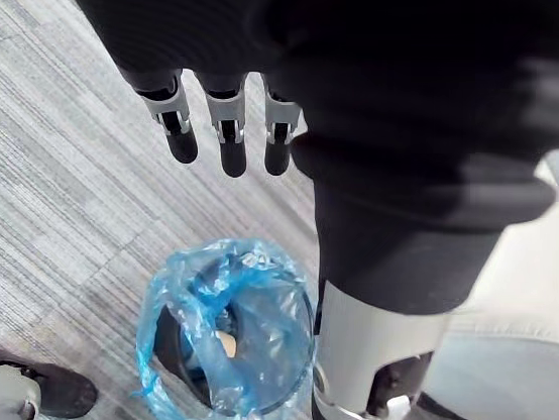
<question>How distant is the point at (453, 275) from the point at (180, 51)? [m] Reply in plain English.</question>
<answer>Straight-line distance, the point at (180, 51) to the point at (453, 275): 0.081 metres.</answer>
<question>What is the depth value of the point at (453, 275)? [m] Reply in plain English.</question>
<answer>The estimated depth of the point at (453, 275) from the camera is 0.066 metres.</answer>
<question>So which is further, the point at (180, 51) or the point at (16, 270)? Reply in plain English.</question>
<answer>Of the point at (180, 51) and the point at (16, 270), the more remote from the camera is the point at (16, 270).</answer>
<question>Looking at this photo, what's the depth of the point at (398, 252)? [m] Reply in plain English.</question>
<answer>The camera is separated from the point at (398, 252) by 0.063 metres.</answer>
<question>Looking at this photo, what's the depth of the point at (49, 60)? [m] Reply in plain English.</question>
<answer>The range from the camera to the point at (49, 60) is 0.624 metres.</answer>
